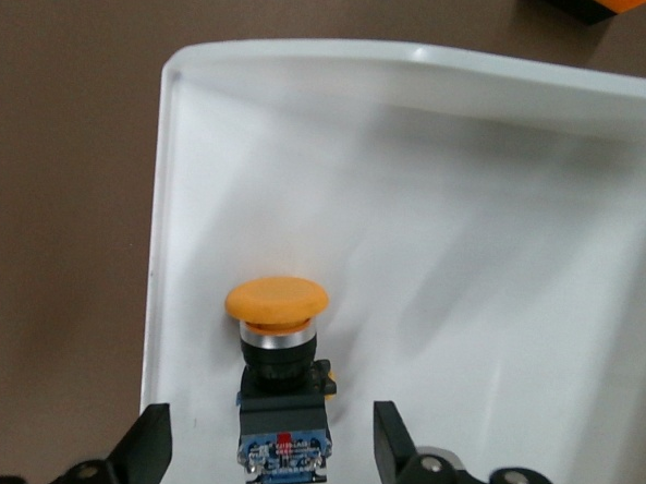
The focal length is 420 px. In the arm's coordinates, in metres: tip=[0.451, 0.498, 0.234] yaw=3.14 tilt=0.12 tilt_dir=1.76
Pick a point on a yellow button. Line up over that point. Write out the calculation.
Yellow button: at (276, 375)
Where the gripper would land: (272, 415)
Gap right in the image ≈ 0.003 m
Gap up in the image ≈ 0.021 m
Image right, in the arm's axes = (cos(yaw), sin(yaw)) = (cos(3.14), sin(3.14)) = (-1.000, 0.002)
Image up, in the arm's axes = (-sin(yaw), cos(yaw)) = (-0.002, -1.000)
Move = gap right × image right + gap up × image up = 0.003 × (-1.000, 0.002) + 0.021 × (-0.002, -1.000) = (-0.003, -0.021) m
New position = tip + move = (0.451, 0.498) + (-0.003, -0.021) = (0.448, 0.477) m
Distance to move = √((-0.003)² + (-0.021)²) = 0.021 m
Lined up to begin with (within 0.02 m)? 0.021 ≥ 0.02, so no
